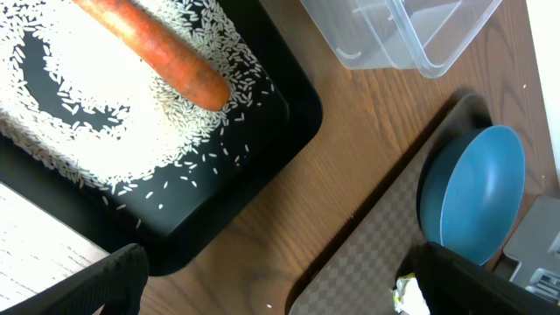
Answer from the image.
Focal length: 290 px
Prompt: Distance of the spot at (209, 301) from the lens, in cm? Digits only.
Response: 26.5

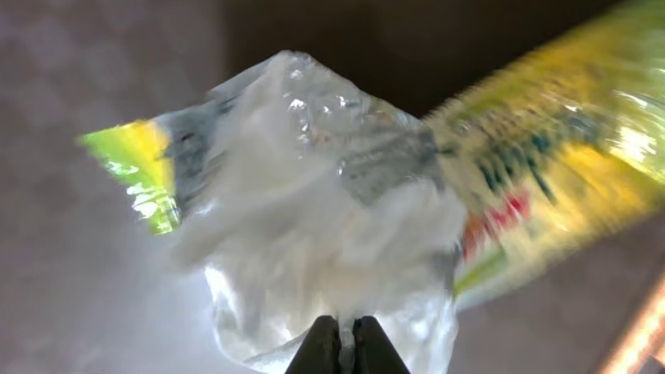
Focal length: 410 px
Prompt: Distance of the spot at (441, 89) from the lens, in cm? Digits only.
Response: 11.8

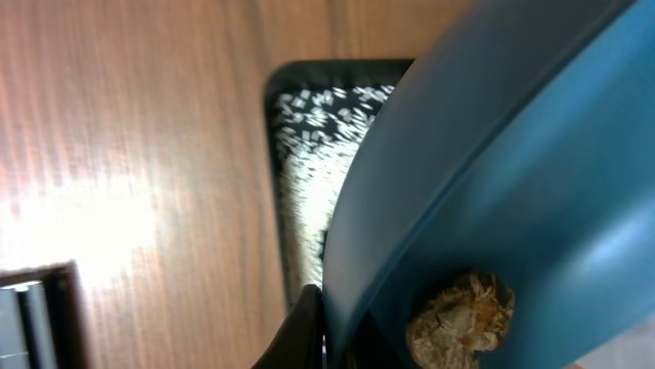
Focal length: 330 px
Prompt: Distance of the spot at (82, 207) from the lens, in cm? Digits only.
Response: 21.3

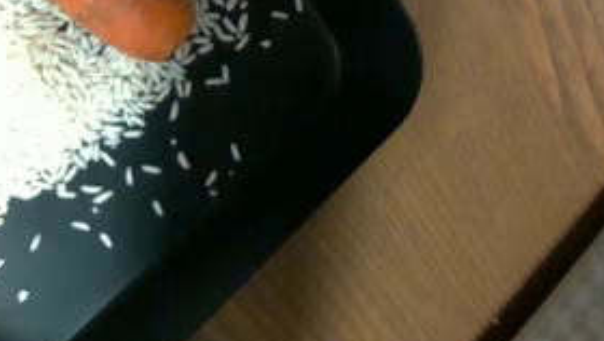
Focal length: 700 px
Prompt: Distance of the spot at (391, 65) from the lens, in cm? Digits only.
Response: 24.5

